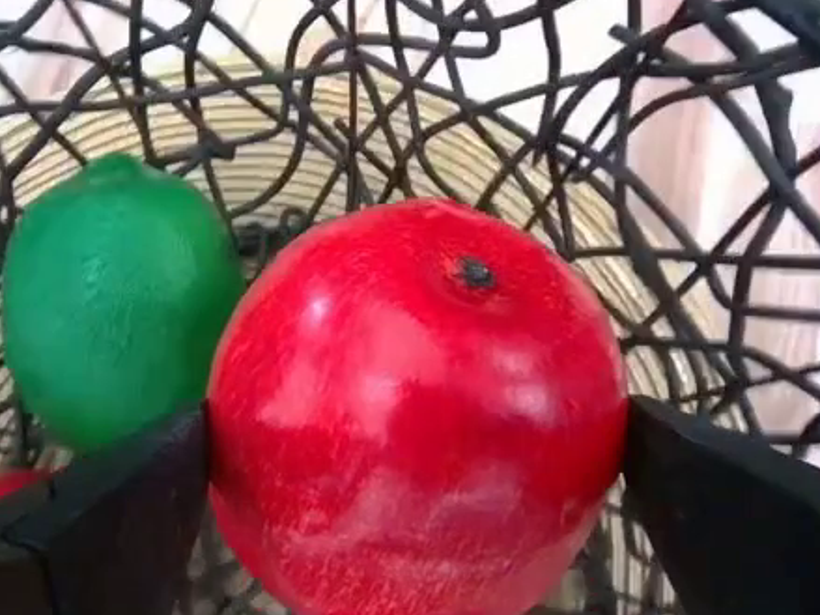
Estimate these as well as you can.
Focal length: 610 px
Would the left-right distance between the red tomato at column 419, row 378 and the green fruit at column 120, row 268 start shrinking if the red tomato at column 419, row 378 rolled toward the left of the picture?
A. no B. yes
=> B
Is it untrue that the red tomato at column 419, row 378 is not right of the green fruit at column 120, row 268?
A. no B. yes
=> B
Which of the red tomato at column 419, row 378 or the green fruit at column 120, row 268 could a straight wire from the camera reach only using the longer length?
A. the red tomato B. the green fruit
=> B
